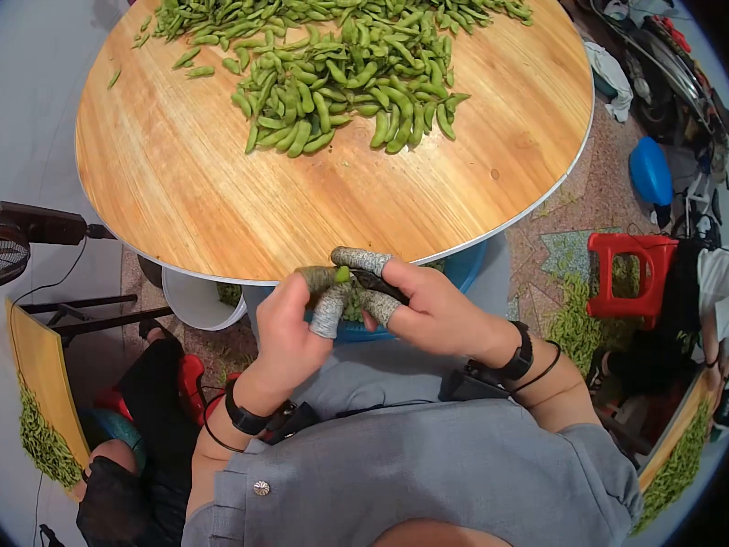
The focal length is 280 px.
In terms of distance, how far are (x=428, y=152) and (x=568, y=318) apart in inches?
47.21

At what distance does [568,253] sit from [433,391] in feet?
3.867

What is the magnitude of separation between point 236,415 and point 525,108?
520 mm

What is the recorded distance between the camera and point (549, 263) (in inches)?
41.87

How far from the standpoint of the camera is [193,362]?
1046 millimetres

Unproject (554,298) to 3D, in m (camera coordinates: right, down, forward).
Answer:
(0.869, 0.121, 1.052)

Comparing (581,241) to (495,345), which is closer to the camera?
(495,345)

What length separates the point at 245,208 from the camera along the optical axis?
292mm

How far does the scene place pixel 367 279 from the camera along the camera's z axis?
0.235 meters

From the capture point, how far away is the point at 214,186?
29.1cm

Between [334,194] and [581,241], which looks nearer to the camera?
[334,194]

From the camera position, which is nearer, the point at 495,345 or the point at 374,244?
the point at 495,345

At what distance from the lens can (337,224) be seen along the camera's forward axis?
29.4 cm

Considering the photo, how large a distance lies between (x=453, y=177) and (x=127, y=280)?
1.576 m

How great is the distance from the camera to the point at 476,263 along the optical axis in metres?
0.433

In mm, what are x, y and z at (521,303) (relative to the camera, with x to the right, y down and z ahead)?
(679, 133, 1062)

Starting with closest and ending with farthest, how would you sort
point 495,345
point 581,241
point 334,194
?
point 495,345 → point 334,194 → point 581,241

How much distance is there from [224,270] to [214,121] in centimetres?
20.0

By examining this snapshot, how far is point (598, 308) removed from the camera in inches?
39.71

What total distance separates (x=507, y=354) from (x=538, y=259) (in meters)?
1.062

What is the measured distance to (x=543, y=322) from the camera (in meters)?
1.059

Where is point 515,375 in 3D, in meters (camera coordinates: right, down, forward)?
(0.157, 0.105, 0.244)

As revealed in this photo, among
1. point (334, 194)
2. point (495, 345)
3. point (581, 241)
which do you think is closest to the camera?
point (495, 345)
